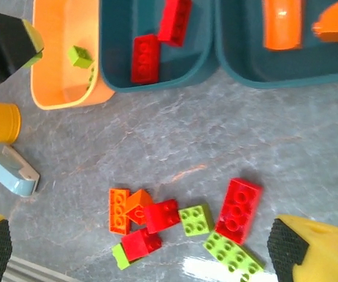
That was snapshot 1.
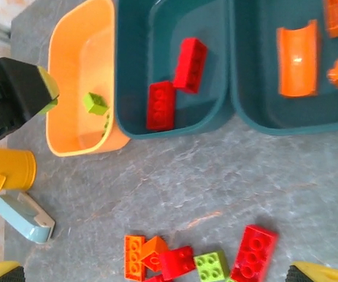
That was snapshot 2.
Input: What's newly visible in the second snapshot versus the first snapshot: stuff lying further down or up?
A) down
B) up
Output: B) up
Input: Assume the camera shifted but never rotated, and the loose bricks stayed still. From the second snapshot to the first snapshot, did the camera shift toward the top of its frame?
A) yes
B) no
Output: B) no
